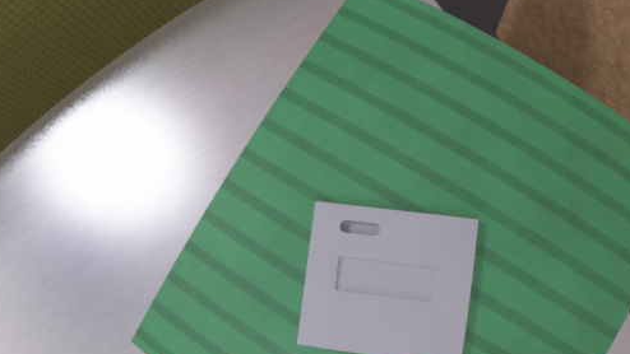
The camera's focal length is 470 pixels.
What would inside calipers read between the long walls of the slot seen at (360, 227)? Around 11mm
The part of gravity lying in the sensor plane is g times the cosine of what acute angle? Around 75 degrees
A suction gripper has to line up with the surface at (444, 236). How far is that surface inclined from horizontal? Around 0 degrees
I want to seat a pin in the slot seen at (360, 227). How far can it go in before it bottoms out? Around 9mm
